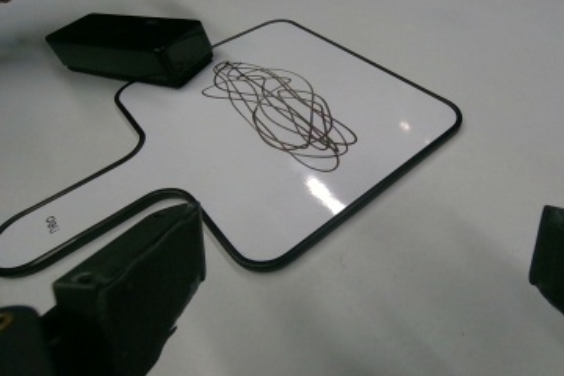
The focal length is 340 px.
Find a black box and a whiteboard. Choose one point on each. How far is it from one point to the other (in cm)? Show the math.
Black box: at (151, 50), depth ≈ 23.0 cm
Whiteboard: at (296, 127), depth ≈ 21.6 cm
Difference across the image ≈ 11.5 cm
Depth difference = 23.0 - 21.6 = 1.4 cm
Straight-line distance = √(difference across the image² + depth difference²) = √(11.5² + 1.4²) = 11.6 cm
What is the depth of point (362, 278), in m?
0.156
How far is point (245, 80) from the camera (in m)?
0.253
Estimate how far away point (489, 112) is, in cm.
21.7
